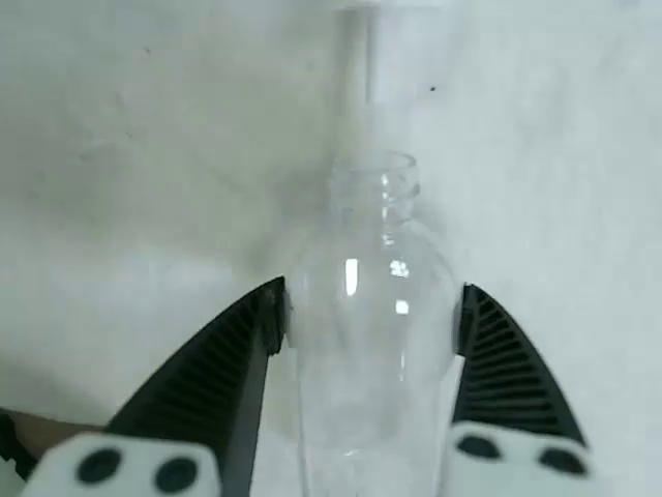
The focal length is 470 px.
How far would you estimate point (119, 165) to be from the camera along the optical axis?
0.419 feet

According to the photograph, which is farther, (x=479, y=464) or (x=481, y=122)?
(x=481, y=122)

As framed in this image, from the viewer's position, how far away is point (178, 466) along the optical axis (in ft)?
0.245

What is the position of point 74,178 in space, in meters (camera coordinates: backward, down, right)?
(-0.129, -0.019, -0.073)

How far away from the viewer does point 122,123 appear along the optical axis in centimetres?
12.4

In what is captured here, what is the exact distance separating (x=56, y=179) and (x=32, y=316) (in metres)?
0.046

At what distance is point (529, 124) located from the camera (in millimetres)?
124

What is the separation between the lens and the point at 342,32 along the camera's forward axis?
0.116 meters

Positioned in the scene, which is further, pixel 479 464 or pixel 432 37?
pixel 432 37

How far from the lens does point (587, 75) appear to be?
12.0 cm

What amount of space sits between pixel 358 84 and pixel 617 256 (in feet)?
0.298

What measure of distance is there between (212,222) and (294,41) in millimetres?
54

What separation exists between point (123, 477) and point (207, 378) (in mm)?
28

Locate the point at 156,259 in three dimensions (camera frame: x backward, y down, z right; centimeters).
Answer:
(-13.8, 0.3, -5.4)

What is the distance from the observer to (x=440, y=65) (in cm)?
11.9

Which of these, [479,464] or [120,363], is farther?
[120,363]

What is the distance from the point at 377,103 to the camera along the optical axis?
122 mm

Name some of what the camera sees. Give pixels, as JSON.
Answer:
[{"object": "open-necked bottle", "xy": [372, 250]}]
